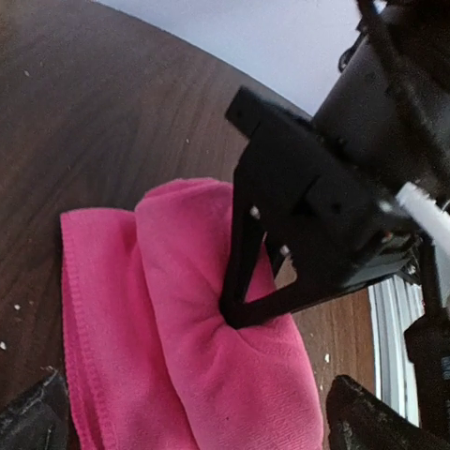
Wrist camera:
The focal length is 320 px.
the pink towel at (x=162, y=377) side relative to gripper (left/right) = left
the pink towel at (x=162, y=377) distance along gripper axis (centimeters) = 3.7
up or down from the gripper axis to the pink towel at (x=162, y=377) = down
